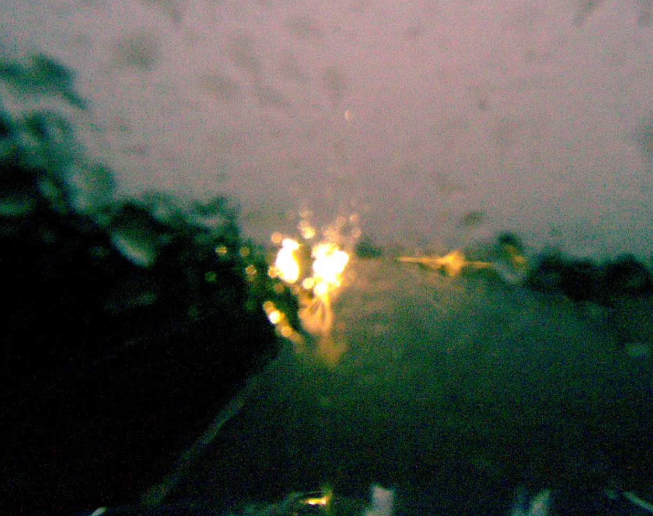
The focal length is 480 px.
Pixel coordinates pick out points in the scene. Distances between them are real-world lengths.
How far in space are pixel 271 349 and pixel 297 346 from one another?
471 mm

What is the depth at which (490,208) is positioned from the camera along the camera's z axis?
9.11 feet

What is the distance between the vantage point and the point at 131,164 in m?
11.7

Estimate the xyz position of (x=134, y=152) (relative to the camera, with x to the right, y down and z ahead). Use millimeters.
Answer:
(-4315, -2424, 11614)

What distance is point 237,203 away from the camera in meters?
32.6

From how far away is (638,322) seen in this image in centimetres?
863

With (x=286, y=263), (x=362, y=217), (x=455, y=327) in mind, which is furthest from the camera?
(x=286, y=263)

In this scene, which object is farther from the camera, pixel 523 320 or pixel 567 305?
pixel 567 305

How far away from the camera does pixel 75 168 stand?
8.93 m

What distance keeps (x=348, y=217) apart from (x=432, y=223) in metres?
0.69

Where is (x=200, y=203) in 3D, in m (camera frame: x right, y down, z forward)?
(-7.50, -3.33, 30.48)

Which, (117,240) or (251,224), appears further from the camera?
(251,224)

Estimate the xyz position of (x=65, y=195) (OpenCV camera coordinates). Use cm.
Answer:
(-425, -104, 855)

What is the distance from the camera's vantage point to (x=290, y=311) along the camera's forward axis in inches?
534

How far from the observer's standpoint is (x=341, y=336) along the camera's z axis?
901 centimetres

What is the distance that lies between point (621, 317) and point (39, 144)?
1097cm

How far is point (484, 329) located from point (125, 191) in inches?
402

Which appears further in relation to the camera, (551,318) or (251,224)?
(251,224)

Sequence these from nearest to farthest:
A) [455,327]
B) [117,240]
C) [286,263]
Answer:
[455,327]
[117,240]
[286,263]

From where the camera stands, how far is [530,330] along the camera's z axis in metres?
8.57

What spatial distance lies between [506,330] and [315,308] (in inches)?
249

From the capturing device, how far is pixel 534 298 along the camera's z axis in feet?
43.3

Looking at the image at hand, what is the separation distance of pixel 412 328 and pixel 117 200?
28.8ft
